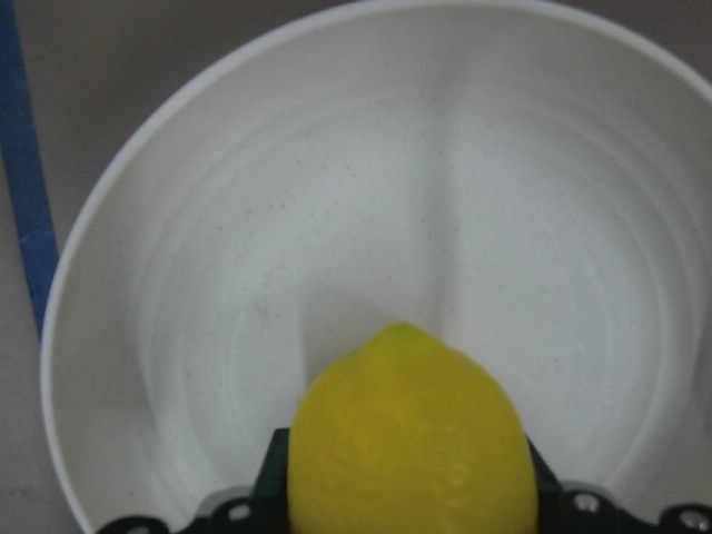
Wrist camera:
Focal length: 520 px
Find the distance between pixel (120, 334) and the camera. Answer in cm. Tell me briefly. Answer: 13.7 centimeters from the camera.
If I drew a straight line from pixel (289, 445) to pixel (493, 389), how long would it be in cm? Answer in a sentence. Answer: They're about 5.3 centimeters apart.
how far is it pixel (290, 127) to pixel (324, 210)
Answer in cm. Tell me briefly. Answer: roughly 2.4 centimeters
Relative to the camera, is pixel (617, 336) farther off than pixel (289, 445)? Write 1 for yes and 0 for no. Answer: 1
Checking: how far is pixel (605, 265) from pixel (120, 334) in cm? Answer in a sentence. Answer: That's roughly 13.5 centimeters.
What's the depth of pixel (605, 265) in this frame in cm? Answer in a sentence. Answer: It's 14.7 centimeters away.
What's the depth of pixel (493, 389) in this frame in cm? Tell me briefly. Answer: 13.3 centimeters, roughly.
